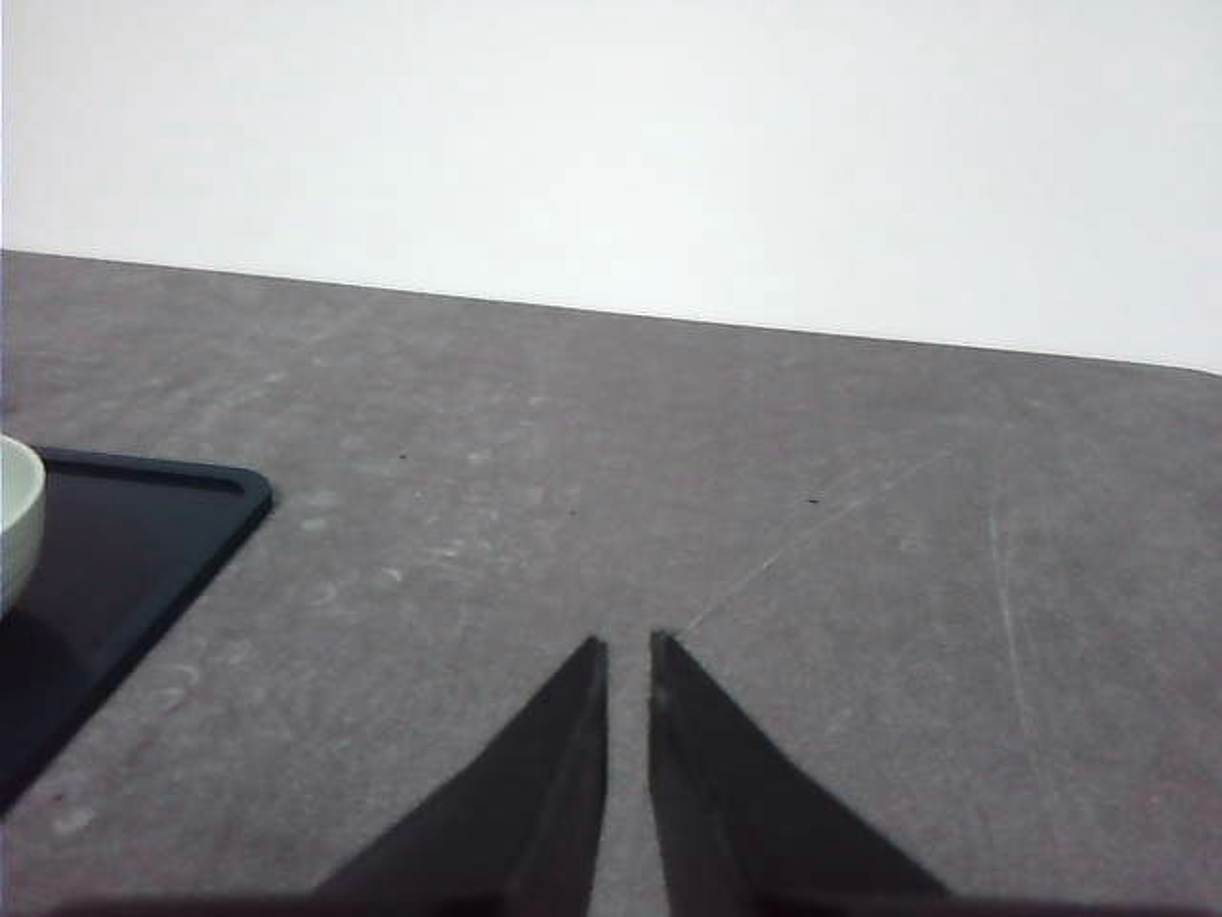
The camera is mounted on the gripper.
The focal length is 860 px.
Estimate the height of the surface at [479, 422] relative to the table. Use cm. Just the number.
0.0
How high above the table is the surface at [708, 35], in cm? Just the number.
21.1
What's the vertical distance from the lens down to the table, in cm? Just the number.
22.6
